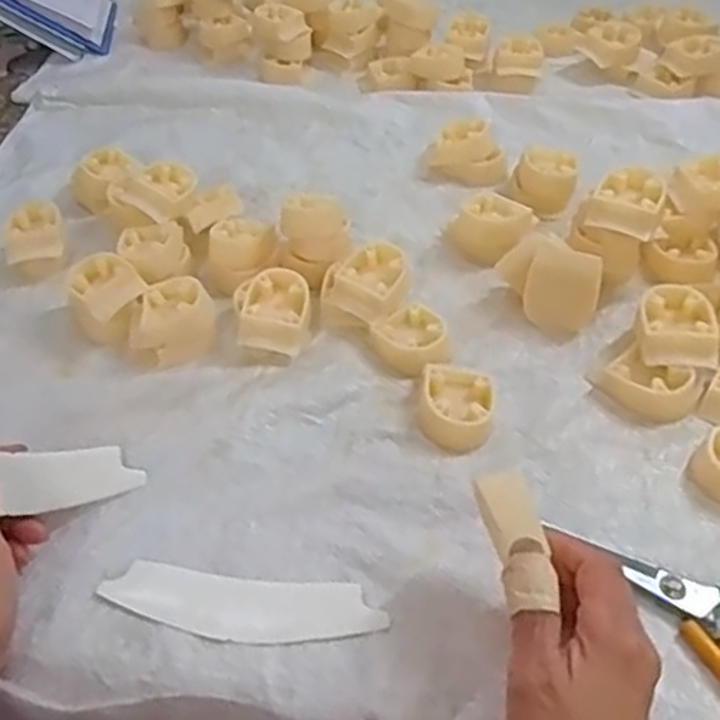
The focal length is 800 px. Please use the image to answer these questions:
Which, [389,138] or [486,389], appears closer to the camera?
[486,389]

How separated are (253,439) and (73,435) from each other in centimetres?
11.6

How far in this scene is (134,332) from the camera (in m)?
0.571

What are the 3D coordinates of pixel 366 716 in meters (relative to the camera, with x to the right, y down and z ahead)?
(0.001, 0.171, 0.423)

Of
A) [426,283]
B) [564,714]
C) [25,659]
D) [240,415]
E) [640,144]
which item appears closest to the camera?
[564,714]

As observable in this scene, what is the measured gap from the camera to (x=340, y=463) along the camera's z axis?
51.7 cm

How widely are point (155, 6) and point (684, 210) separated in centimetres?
64.3

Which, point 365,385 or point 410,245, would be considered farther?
point 410,245

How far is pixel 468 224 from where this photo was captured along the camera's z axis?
64.6 centimetres

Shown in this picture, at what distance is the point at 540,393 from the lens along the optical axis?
560 millimetres

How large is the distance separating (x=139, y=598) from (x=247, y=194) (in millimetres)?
372

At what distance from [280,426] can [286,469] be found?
0.106ft

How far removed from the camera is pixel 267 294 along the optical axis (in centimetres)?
58.7

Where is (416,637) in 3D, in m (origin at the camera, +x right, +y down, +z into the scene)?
(0.027, 0.140, 0.442)

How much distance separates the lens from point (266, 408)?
1.773 ft

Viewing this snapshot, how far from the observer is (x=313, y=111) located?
0.802 meters

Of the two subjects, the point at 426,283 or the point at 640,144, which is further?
the point at 640,144

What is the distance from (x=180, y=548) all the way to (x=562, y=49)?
2.374 feet

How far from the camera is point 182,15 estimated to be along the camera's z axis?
3.077 ft

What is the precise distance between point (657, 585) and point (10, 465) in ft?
1.182

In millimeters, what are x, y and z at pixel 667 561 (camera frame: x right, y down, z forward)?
(166, 107, 477)

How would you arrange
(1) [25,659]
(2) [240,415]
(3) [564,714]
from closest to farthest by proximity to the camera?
(3) [564,714] → (1) [25,659] → (2) [240,415]

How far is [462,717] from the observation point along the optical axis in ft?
1.393
